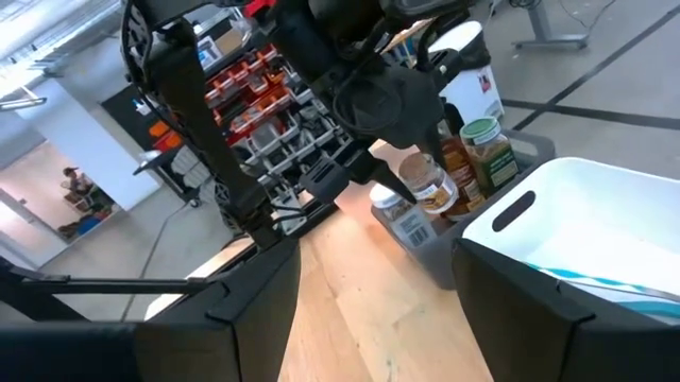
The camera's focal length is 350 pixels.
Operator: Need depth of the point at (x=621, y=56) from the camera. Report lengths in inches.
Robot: It's 81.7 in away.
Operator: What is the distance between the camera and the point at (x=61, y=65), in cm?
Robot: The depth is 420.0 cm.
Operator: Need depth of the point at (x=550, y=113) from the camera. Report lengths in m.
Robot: Somewhere near 2.026 m.
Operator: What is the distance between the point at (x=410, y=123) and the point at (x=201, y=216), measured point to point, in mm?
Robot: roughly 3908 mm
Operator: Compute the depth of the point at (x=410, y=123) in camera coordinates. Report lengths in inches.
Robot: Approximately 10.2 in.
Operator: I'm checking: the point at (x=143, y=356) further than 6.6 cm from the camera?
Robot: No.
